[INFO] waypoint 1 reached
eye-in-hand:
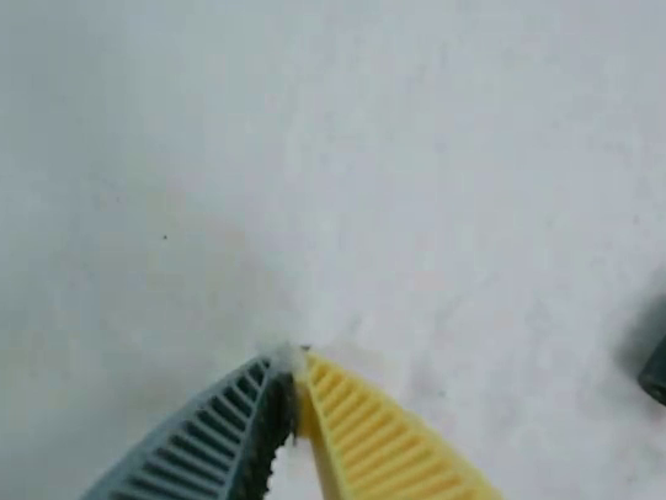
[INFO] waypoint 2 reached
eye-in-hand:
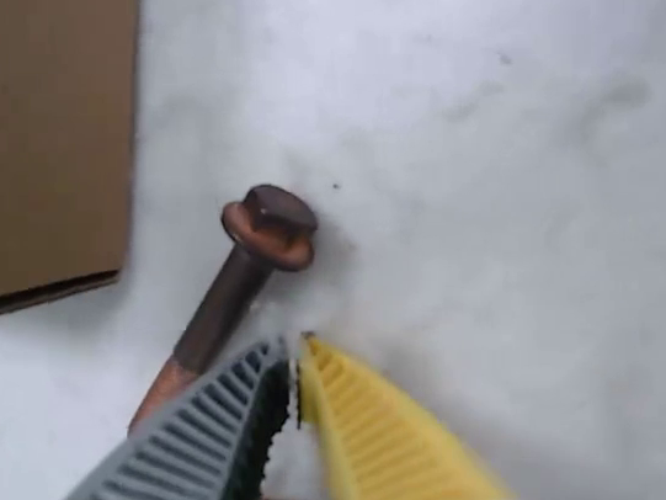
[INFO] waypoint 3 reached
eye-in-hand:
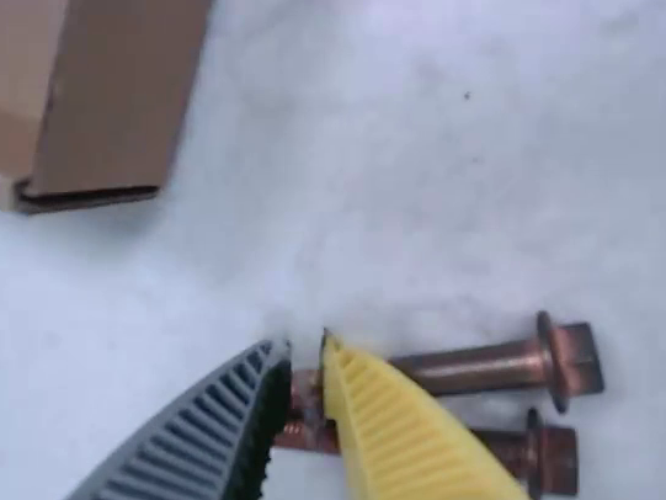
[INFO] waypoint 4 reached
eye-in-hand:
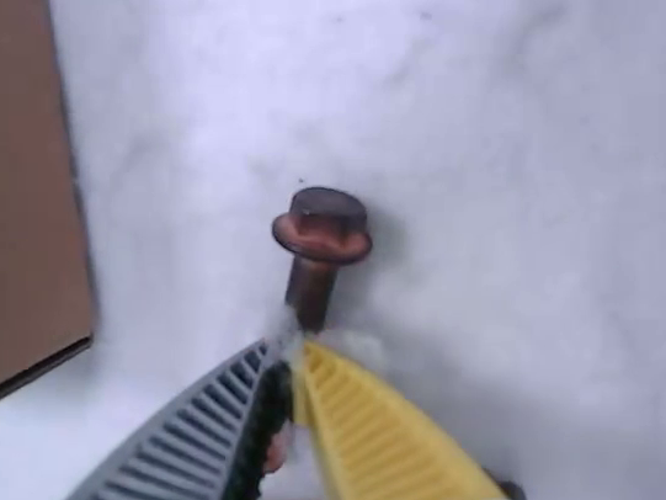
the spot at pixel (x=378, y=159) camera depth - 0.120 m
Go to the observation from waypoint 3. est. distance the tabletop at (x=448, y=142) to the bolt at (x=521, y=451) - 0.067 m
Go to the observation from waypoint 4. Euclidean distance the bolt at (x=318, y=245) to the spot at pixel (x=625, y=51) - 0.066 m
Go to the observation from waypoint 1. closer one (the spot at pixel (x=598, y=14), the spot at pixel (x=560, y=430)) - the spot at pixel (x=560, y=430)
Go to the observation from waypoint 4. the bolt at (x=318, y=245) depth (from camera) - 0.111 m
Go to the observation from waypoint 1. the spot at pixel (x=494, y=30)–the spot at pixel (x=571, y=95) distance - 0.034 m
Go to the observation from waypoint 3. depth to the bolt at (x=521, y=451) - 0.119 m
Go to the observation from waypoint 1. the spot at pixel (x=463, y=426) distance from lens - 0.158 m
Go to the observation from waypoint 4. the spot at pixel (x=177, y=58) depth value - 0.126 m
